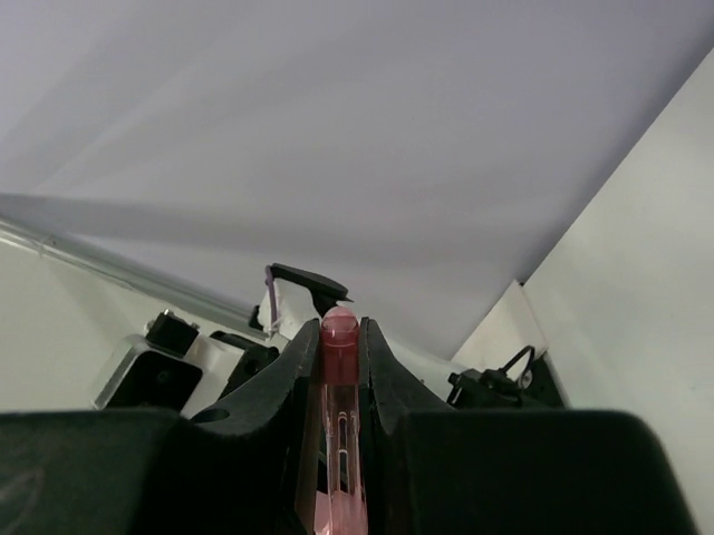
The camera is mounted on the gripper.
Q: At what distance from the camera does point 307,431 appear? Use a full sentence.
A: The distance between the lens and point 307,431 is 8.8 centimeters.
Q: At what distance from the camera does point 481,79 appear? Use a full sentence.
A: The distance between the lens and point 481,79 is 61.0 centimeters.
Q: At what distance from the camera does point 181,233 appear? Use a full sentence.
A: The distance between the lens and point 181,233 is 73.8 centimeters.
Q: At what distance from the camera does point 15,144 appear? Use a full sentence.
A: The distance between the lens and point 15,144 is 66.0 centimeters.
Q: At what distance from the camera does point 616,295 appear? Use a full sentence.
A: The distance between the lens and point 616,295 is 53.6 centimeters.
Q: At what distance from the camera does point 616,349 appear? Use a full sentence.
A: The distance between the lens and point 616,349 is 50.3 centimeters.
